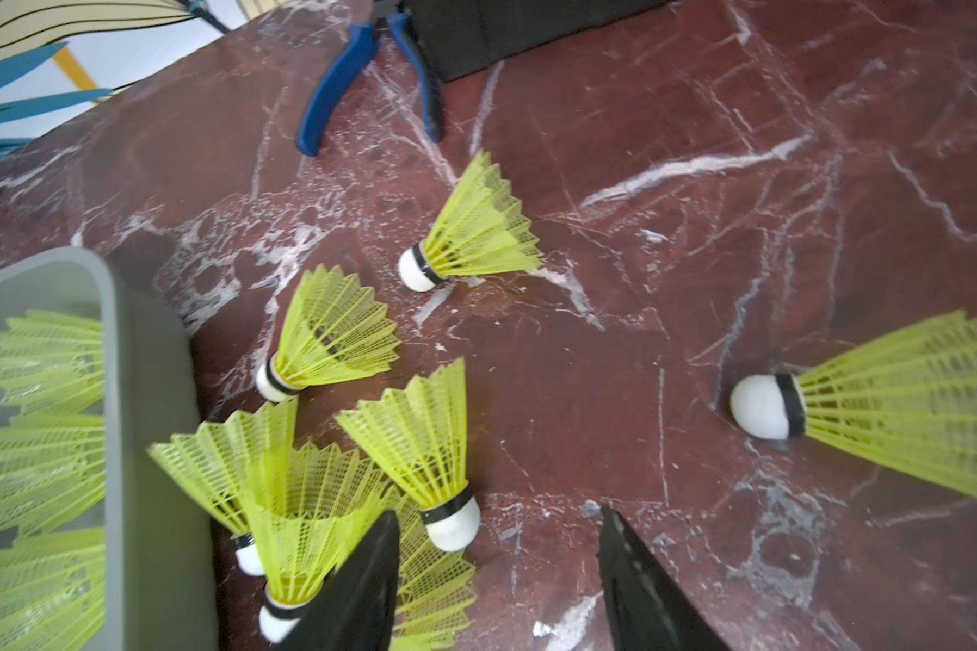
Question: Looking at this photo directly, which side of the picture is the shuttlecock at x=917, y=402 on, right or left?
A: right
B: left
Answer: A: right

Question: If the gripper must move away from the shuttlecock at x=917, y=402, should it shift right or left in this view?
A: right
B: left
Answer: B: left

